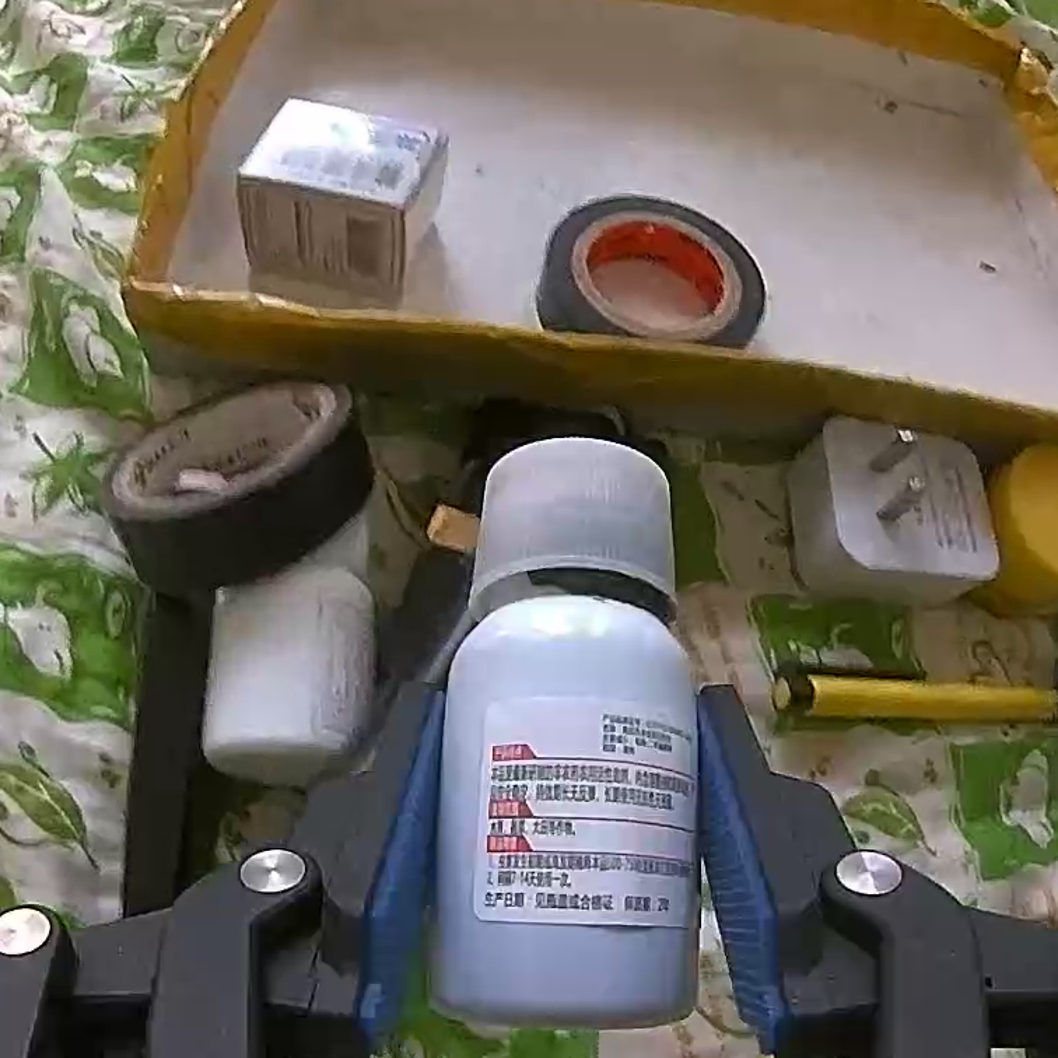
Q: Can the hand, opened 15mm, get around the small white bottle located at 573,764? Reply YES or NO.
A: NO
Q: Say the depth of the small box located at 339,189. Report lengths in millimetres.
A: About 197mm
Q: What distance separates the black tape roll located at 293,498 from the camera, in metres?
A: About 0.155m
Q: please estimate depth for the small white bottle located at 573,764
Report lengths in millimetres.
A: About 96mm
